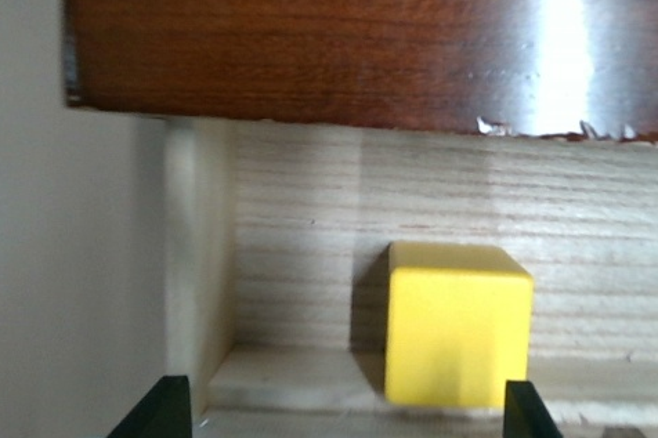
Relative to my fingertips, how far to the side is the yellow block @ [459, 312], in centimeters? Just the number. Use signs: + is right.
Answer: 3.6
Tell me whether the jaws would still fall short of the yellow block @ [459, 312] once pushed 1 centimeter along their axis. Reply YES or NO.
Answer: YES
